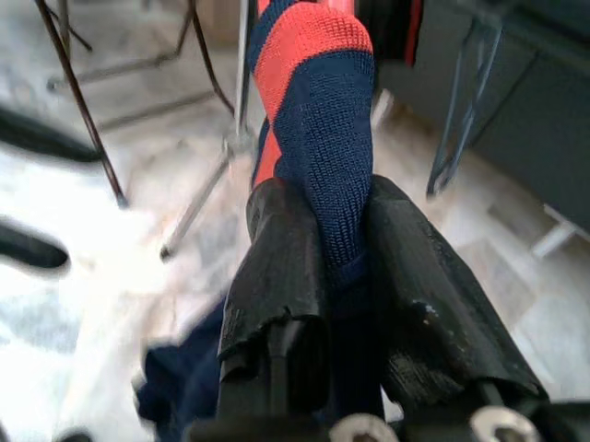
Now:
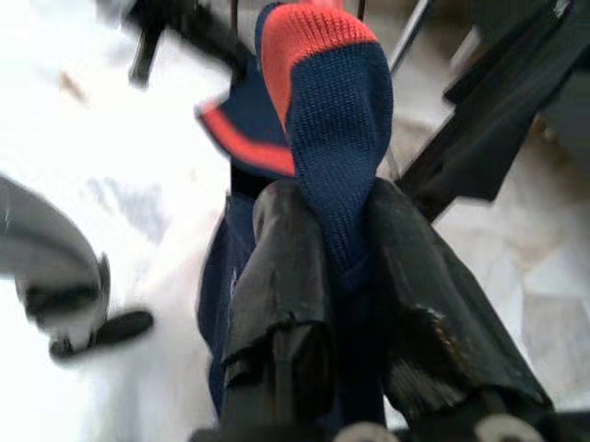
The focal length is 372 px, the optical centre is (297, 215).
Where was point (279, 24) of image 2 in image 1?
moved
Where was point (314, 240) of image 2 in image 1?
on the gripper
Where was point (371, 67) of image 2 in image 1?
on the gripper
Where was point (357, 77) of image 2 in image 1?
on the gripper
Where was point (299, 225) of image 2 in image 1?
on the gripper
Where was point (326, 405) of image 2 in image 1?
on the gripper
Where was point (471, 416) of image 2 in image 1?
on the gripper
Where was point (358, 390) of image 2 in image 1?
on the gripper
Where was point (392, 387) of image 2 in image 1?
on the gripper
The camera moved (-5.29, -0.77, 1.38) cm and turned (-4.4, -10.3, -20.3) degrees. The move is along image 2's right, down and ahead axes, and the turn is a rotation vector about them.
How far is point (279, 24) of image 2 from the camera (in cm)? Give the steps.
In image 1: it moved, so can't triangulate
Depth by eye ≈ 7.9 cm
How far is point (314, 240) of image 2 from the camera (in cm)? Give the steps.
In image 1: it moves with the camera, so can't triangulate
Depth by eye ≈ 6.3 cm
